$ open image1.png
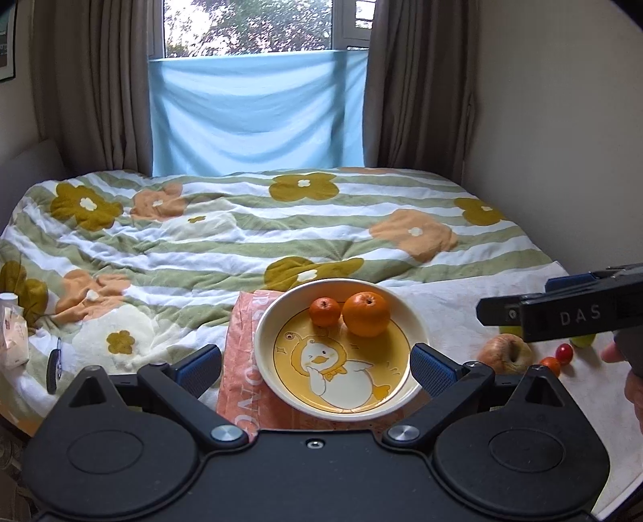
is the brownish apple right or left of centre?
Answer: Right.
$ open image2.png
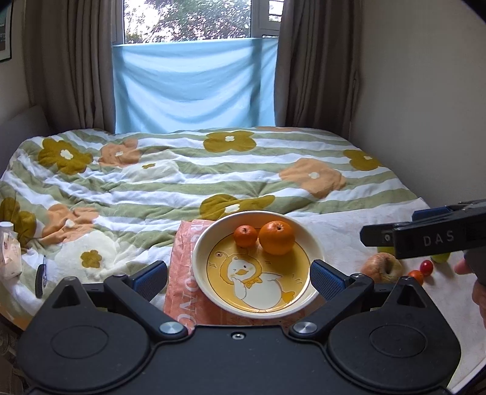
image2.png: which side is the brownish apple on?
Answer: Right.
